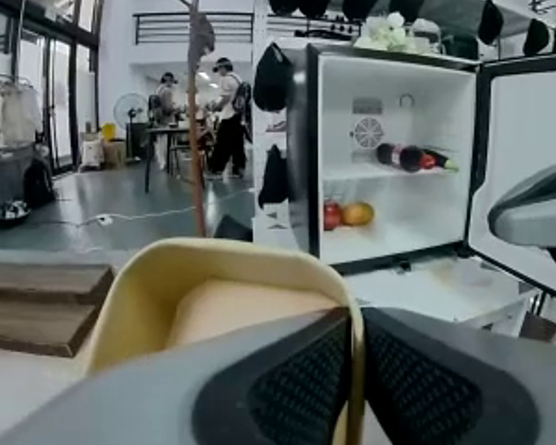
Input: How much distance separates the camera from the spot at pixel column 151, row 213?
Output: 273.2 centimetres.
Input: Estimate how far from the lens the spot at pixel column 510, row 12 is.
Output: 94.8 centimetres.
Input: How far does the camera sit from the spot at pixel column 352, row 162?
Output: 73.2 centimetres.
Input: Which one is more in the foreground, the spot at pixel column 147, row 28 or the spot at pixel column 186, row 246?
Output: The spot at pixel column 186, row 246.
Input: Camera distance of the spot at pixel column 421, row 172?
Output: 56.0 centimetres.
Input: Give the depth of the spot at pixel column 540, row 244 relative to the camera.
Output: 13.3 centimetres.
